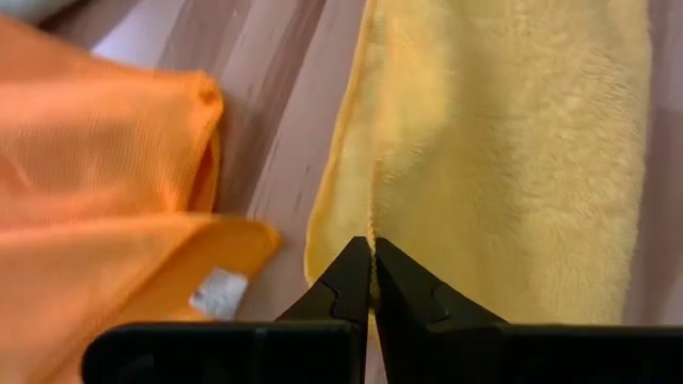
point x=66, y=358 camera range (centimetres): 15.5
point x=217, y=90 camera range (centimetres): 19.0
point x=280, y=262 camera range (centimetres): 18.1
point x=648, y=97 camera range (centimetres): 17.0
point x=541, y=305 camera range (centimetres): 15.3
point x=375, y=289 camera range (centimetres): 8.8
